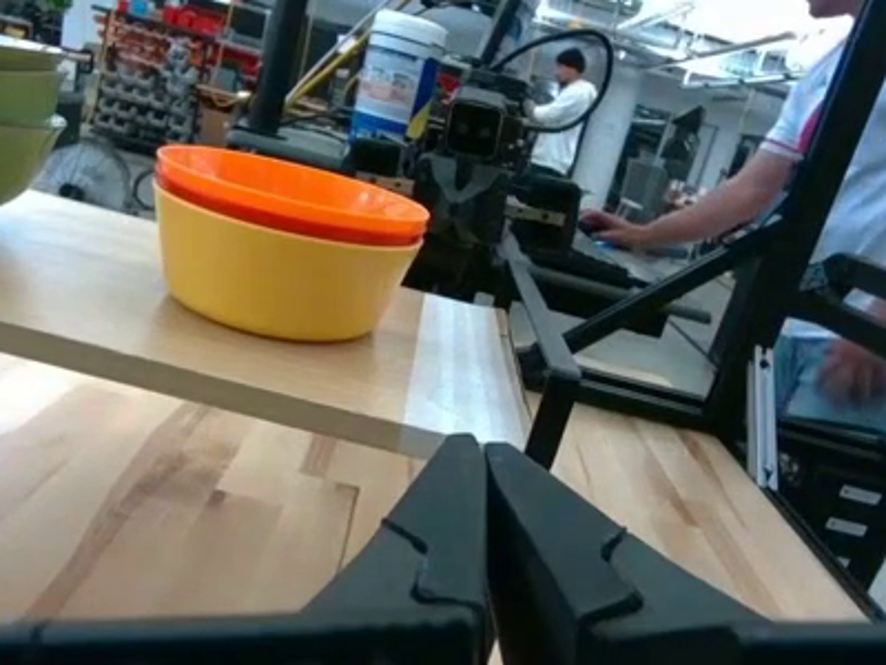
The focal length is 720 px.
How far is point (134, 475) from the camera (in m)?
0.417
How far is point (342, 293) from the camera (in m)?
0.285
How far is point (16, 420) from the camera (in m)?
0.435
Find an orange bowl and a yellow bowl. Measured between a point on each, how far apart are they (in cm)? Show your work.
Orange bowl: pixel (249, 193), depth ≈ 26.3 cm
Yellow bowl: pixel (282, 284), depth ≈ 27.3 cm
Difference in the image plane ≈ 3.4 cm
Depth difference = 27.3 - 26.3 = 1.0 cm
Total distance = sqrt(difference in the image plane^2 + depth difference^2) = sqrt(3.4^2 + 1.0^2) = 3.5 cm
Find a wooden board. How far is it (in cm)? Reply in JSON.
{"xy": [36, 287], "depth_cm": 28.0}
